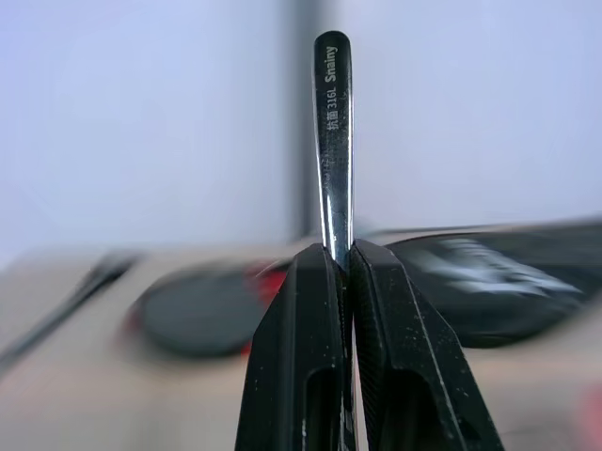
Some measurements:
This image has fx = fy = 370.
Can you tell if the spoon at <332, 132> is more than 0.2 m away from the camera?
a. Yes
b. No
b

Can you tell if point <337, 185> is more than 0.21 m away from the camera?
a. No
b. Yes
a

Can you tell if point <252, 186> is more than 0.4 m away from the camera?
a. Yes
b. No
a

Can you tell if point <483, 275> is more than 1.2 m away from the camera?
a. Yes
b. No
b

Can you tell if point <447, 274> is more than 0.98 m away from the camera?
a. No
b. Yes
a

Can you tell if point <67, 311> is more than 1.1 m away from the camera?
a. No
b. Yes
a

